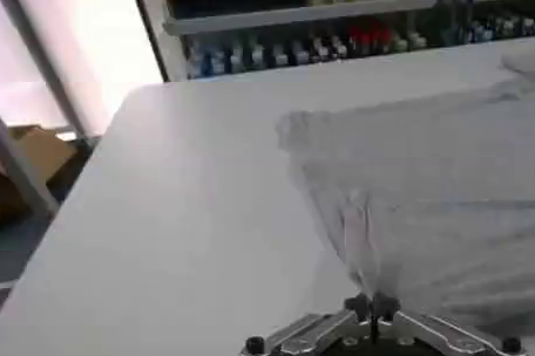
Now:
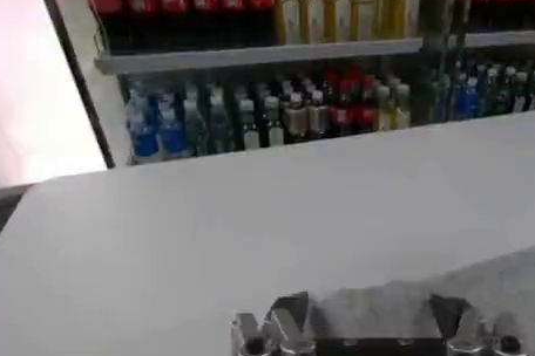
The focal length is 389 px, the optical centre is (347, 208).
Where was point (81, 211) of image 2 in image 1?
[155, 102]
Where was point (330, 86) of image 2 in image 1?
[354, 41]
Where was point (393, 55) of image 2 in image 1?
[412, 14]
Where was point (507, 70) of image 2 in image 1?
[525, 22]
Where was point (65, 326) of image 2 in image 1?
[149, 142]
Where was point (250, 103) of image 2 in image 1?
[285, 57]
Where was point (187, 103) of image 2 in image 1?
[233, 58]
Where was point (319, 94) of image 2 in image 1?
[344, 48]
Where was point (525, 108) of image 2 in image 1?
out of view
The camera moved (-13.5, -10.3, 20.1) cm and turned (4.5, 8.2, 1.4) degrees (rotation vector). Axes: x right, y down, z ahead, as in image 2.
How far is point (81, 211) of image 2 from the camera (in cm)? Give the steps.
In image 1: (155, 102)
Lens distortion: small
With the camera's turn undone = (155, 102) rotated by (-4.5, -8.2, -1.4) degrees = (82, 132)
Shift in y = 132 - 211 = -79 px
Pixels from centre = 132 - 208 = -76 px
Depth = (focal length * move down - pixels from centre * move ahead) / shift = (389 * (-10.3) - (-76) * 20.1) / (-79) = (-4006.7 - (-1527.6)) / (-79) = -2479.1 / (-79) = 31.4 cm
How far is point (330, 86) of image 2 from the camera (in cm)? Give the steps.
In image 1: (354, 41)
Lens distortion: small
With the camera's turn undone = (354, 41) rotated by (-4.5, -8.2, -1.4) degrees = (295, 75)
Shift in x = 295 - 330 = -35 px
Pixels from centre = 295 - 347 = -52 px
Depth = (focal length * move right - pixels from centre * move ahead) / shift = (389 * (-13.5) - (-52) * 20.1) / (-35) = (-5251.5 - (-1045.2)) / (-35) = -4206.3 / (-35) = 120.2 cm
